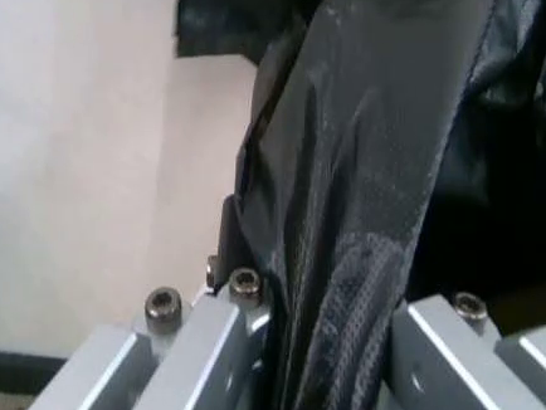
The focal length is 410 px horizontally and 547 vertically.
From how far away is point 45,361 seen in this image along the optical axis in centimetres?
48.9

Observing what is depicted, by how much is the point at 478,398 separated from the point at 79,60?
1.191 feet

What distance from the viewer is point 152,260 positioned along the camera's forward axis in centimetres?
45.5

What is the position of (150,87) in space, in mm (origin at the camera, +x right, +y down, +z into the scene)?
(-114, -82, 368)

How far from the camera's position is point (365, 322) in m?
0.088

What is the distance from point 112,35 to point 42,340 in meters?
0.302

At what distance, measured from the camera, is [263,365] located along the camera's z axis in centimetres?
9.5

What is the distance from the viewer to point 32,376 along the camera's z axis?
491 millimetres

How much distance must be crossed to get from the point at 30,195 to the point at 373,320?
0.402 m

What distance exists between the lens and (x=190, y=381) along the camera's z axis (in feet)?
0.226

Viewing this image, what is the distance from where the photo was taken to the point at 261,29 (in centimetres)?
30.8

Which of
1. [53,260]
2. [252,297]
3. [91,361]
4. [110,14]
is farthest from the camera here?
[53,260]

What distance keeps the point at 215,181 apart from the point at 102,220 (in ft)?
0.405

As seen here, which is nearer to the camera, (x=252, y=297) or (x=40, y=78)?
(x=252, y=297)

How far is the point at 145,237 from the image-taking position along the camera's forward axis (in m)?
0.440

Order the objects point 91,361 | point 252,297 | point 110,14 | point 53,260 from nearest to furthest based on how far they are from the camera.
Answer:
1. point 91,361
2. point 252,297
3. point 110,14
4. point 53,260

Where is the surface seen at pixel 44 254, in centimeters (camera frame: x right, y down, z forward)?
(-24.6, 4.0, 42.4)

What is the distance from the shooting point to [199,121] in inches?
15.48

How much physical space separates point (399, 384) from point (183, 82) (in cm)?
32.6

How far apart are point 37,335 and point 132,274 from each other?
0.134 meters

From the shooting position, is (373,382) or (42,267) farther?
(42,267)

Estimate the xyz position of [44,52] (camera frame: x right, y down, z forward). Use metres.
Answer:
(-0.197, -0.099, 0.335)
